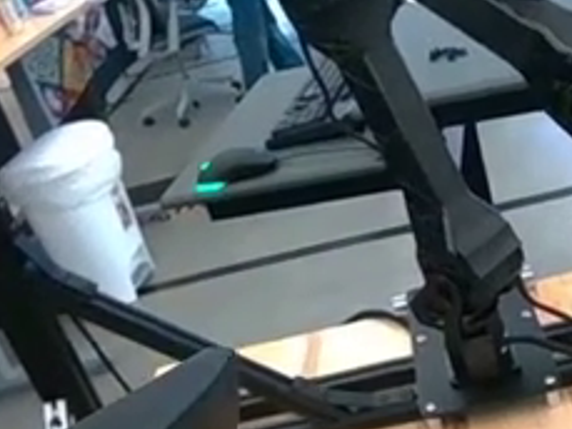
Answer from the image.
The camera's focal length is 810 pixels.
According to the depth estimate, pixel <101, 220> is ten feet from the camera.
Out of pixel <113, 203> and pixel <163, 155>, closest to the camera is pixel <113, 203>.
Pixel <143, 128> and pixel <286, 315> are eight feet apart.
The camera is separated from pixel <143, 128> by sixteen feet.
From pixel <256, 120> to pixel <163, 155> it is ten feet.
